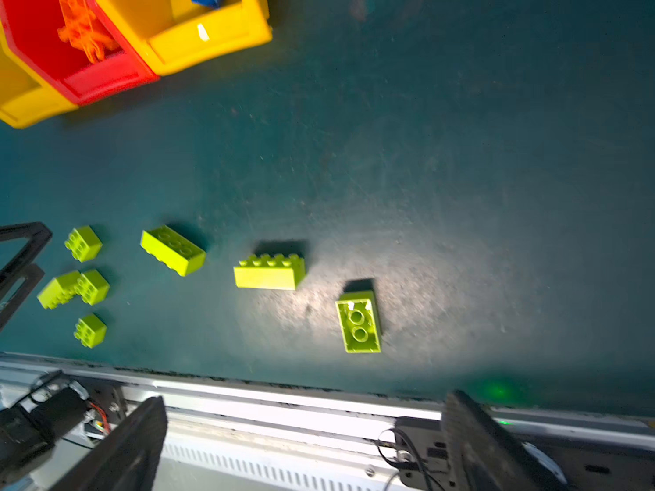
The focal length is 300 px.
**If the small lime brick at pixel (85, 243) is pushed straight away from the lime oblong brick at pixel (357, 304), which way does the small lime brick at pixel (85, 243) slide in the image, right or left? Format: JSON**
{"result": "left"}

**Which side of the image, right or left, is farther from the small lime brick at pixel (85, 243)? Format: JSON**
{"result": "right"}

